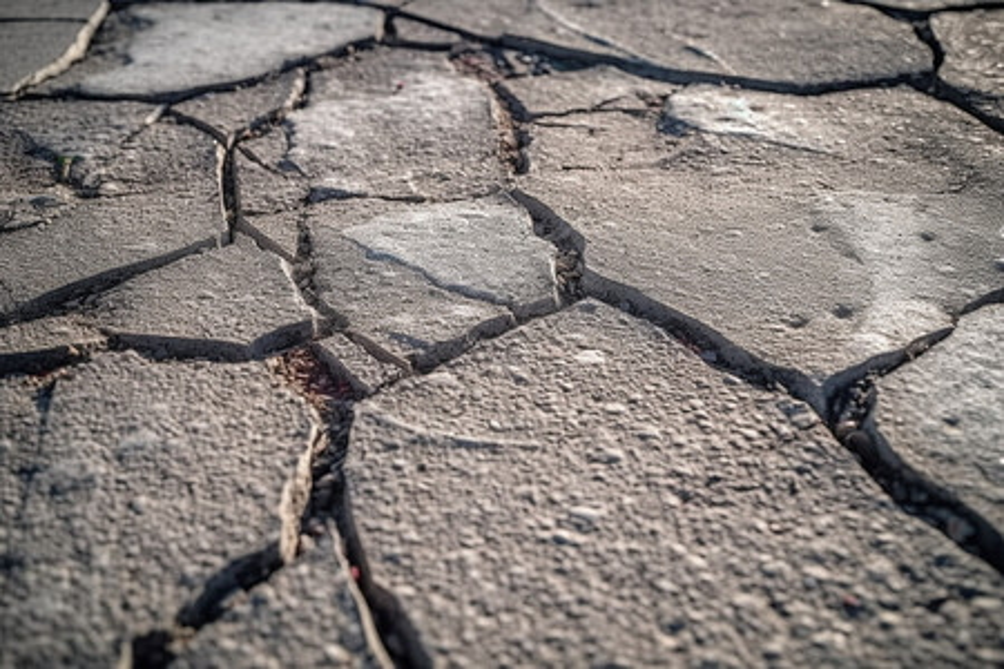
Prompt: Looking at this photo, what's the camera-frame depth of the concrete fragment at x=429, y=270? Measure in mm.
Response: 1107 millimetres.

